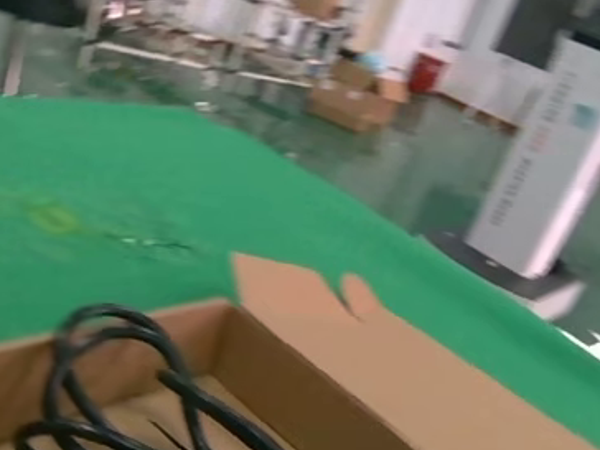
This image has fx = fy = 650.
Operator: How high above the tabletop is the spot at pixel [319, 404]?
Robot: It's 3.3 centimeters up.
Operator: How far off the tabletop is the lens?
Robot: The camera is at 25.0 centimeters.
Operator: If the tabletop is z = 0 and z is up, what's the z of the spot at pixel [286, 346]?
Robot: It's 4.9 centimeters up.
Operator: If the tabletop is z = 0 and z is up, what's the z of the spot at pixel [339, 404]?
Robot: Its height is 4.1 centimeters.
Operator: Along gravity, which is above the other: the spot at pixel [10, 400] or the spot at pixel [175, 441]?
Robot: The spot at pixel [10, 400] is higher.
